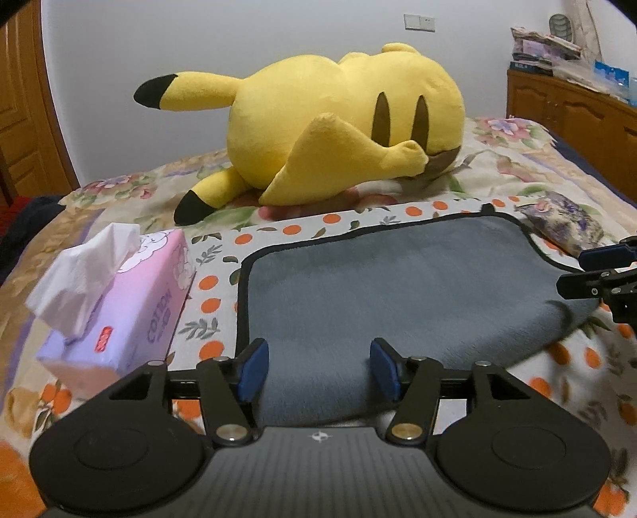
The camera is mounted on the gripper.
the big yellow plush toy @ <339, 124> observed depth ... 298 mm.
depth gap the grey towel @ <390, 287> vs the pink tissue box @ <120, 303> ... 55 mm.
range to the point at <175, 123> ... 1230 mm.
